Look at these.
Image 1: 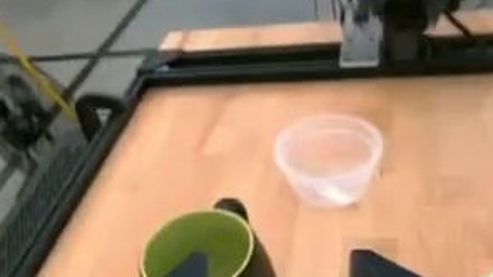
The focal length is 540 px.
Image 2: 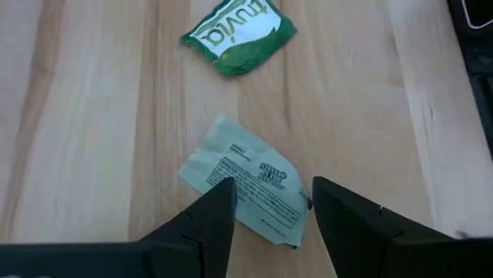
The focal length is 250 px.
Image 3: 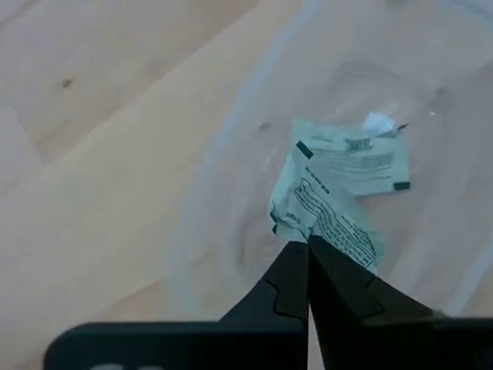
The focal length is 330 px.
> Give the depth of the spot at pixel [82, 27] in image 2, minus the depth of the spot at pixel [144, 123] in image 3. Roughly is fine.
-6 centimeters.
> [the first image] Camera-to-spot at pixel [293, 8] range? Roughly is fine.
Roughly 307 centimeters.
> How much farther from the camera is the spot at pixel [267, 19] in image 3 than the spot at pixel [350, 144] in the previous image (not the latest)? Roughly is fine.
5 centimeters.
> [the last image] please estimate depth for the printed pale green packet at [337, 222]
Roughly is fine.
Roughly 15 centimeters.
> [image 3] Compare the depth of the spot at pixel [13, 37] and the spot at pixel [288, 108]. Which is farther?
The spot at pixel [13, 37].
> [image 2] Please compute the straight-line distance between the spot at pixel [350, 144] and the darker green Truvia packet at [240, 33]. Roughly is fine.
Roughly 8 centimeters.
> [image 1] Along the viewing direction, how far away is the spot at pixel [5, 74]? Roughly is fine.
Roughly 173 centimeters.
